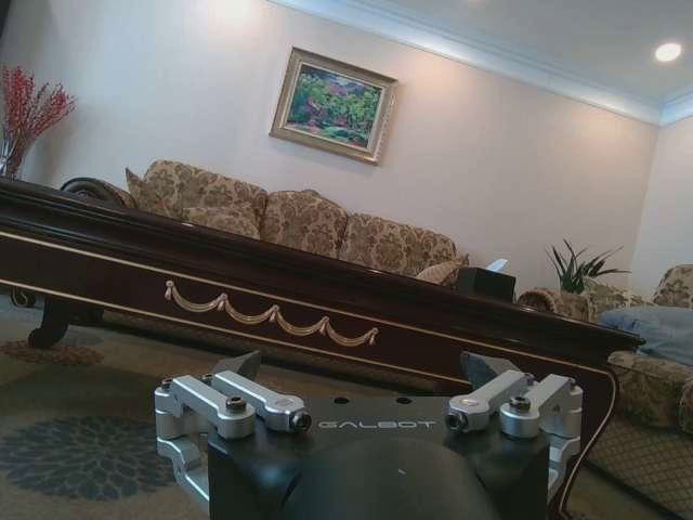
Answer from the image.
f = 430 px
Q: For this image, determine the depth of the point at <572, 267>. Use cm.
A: 314.4 centimetres
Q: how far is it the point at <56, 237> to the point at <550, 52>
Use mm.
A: 3639 millimetres
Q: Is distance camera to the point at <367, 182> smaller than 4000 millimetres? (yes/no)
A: yes
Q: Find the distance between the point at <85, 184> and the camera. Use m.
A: 1.989 metres
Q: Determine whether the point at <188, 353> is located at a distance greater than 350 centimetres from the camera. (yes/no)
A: no
